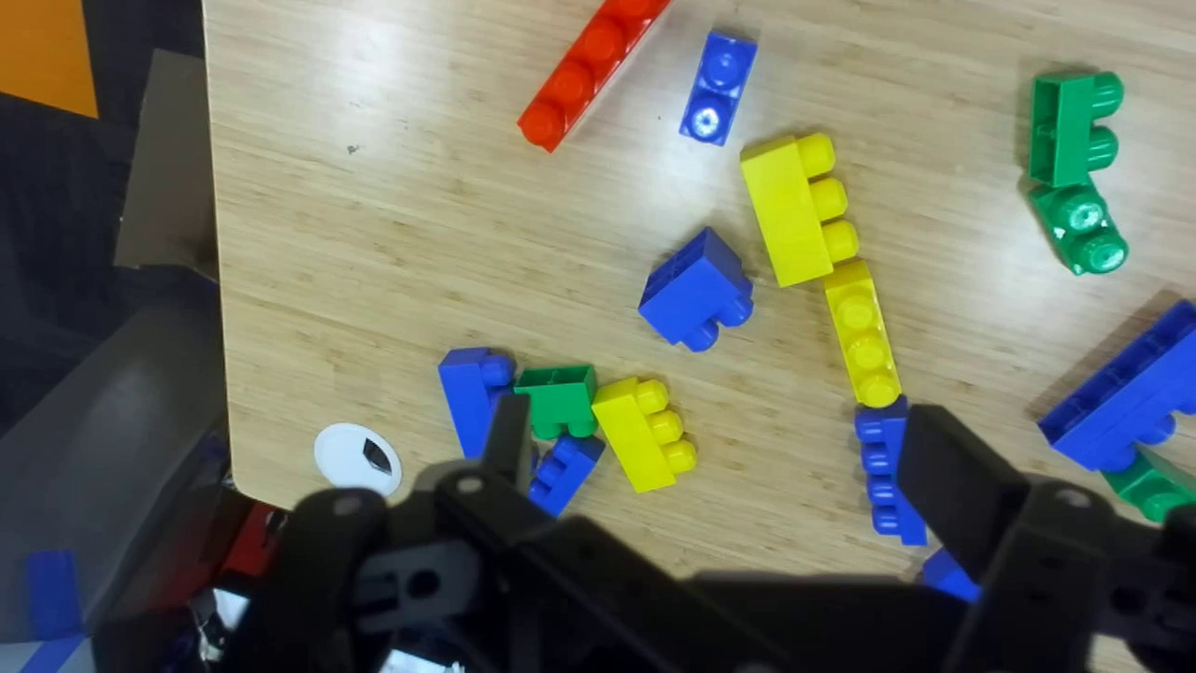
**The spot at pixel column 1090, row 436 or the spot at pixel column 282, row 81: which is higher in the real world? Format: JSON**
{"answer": "spot at pixel column 1090, row 436"}

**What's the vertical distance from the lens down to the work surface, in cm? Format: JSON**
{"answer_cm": 50}

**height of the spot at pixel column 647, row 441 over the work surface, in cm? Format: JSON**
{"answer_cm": 3}

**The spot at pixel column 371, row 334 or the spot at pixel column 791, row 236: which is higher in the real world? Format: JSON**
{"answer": "spot at pixel column 791, row 236"}

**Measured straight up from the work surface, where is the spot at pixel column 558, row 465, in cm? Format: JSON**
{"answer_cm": 2}

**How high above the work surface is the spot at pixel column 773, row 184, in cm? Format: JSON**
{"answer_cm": 3}

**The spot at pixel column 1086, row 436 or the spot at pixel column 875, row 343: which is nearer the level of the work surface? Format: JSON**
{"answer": "spot at pixel column 1086, row 436"}

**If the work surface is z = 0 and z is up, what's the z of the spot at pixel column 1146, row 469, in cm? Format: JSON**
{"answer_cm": 3}

